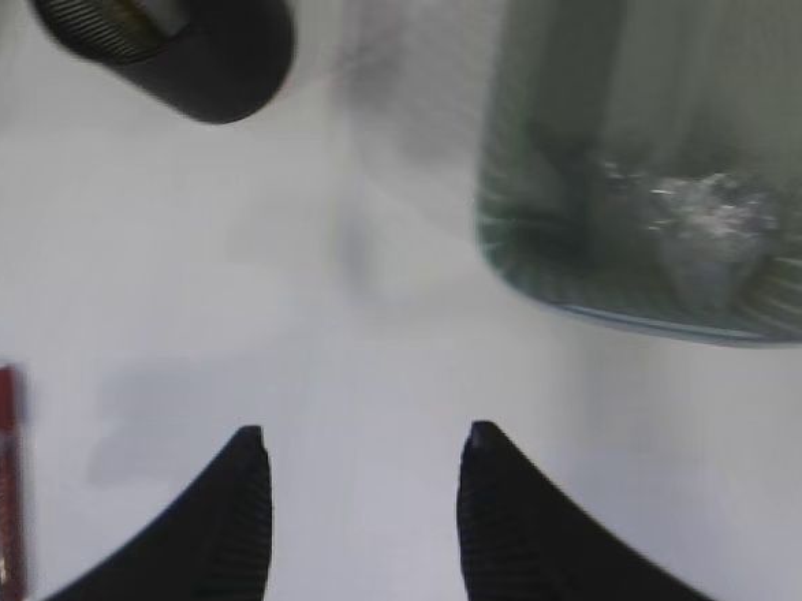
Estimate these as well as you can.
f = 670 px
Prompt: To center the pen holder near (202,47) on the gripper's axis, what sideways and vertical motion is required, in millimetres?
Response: Left by 59 mm, then up by 54 mm

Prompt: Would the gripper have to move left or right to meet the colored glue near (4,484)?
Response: Left

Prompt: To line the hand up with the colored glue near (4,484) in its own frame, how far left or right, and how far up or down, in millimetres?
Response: Left by 192 mm, then down by 171 mm

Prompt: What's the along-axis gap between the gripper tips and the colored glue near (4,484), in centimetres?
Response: Approx. 20.1 cm

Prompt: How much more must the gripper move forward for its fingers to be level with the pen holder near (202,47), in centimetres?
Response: Approx. 18.9 cm

